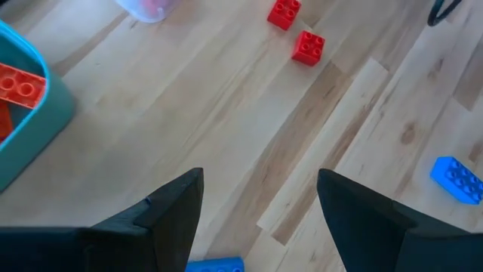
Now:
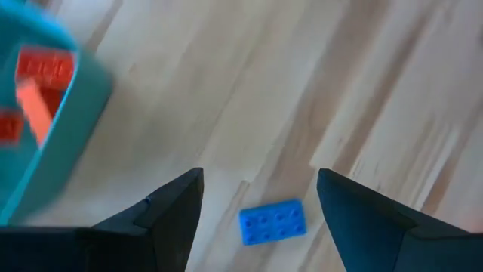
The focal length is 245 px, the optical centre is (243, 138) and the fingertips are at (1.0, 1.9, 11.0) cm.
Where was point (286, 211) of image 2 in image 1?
[229, 268]
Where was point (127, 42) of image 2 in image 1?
[100, 75]
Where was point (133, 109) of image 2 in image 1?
[91, 139]
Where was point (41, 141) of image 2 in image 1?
out of view
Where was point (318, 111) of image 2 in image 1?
[274, 173]
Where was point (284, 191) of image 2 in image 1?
[228, 248]
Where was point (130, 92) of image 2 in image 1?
[92, 123]
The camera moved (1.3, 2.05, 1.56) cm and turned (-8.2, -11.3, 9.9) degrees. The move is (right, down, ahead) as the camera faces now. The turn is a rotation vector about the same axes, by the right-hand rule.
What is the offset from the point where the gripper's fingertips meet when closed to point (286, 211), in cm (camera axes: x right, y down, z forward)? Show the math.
Same point in image 1: (229, 268)
Lens distortion: small, but the parallax is too slight for a reliable depth
Depth ≈ 25.7 cm
Right of the camera = (x - centre x) · depth / focal length = (286 - 243) · 25.7 / 245 = 4.5 cm
Down from the camera = (y - centre y) · depth / focal length = (211 - 138) · 25.7 / 245 = 7.7 cm
Offset = (right, down, depth) - fingertips = (4.5, 7.7, 25.7) - (1.0, 1.9, 11.0) = (3.5, 5.8, 14.7) cm
Between the fingers? no
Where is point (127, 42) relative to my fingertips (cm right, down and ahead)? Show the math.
Same point in image 1: (100, 75)
Lens distortion: small
With the camera's turn undone = (100, 75) rotated by (8.2, 11.3, -9.9) degrees = (144, 65)
Disparity in y = 65 - 42 = 23 px
Pixels from centre = 65 - 138 = -73 px
Depth = (focal length · move down - pixels from centre · move ahead) / disparity = (245 · 2.05 - (-73) · 1.56) / 23 = (502.25 - (-113.88)) / 23 = 616.13 / 23 = 26.8 cm
Right of the camera = (x - centre x) · depth / focal length = (127 - 243) · 26.8 / 245 = -12.7 cm
Down from the camera = (y - centre y) · depth / focal length = (42 - 138) · 26.8 / 245 = -10.5 cm
Offset = (right, down, depth) - fingertips = (-12.7, -10.5, 26.8) - (1.0, 1.9, 11.0) = (-13.7, -12.4, 15.8) cm
Between the fingers? no
